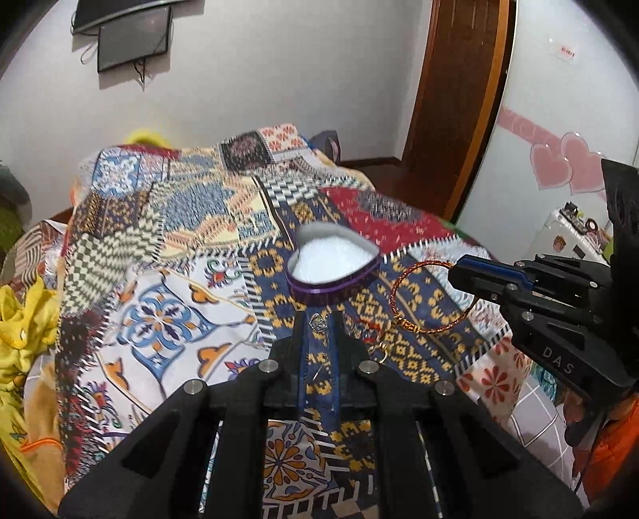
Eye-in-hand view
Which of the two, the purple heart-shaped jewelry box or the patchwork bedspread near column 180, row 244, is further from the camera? The patchwork bedspread.
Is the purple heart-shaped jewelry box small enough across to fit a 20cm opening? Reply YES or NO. YES.
